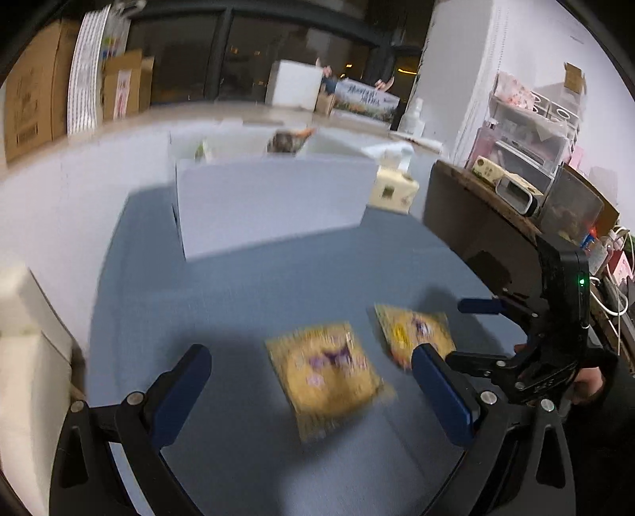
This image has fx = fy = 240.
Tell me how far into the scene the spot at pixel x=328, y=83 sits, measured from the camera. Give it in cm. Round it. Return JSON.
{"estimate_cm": 66}
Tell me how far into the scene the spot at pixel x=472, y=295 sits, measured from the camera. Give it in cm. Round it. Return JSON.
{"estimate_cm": 34}
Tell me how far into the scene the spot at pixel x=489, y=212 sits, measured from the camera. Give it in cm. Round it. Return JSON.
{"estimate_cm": 104}
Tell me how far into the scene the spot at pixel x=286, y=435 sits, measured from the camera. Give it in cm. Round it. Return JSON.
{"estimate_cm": 16}
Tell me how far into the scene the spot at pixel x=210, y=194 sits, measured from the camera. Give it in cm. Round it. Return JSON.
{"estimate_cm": 23}
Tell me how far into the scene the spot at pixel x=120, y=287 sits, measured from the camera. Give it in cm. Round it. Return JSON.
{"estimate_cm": 21}
